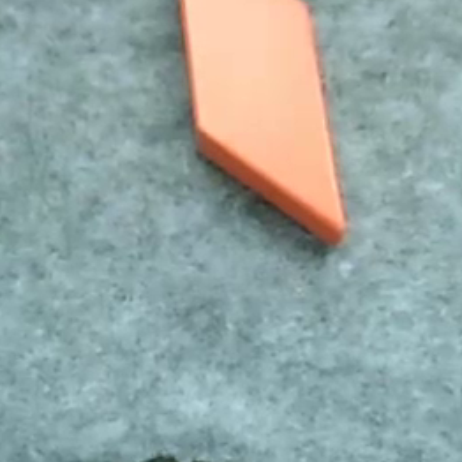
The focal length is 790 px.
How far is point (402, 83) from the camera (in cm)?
16.4
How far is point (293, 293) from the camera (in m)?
0.152
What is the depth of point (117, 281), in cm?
15.4
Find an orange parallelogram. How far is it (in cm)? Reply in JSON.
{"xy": [258, 74], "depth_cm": 15.5}
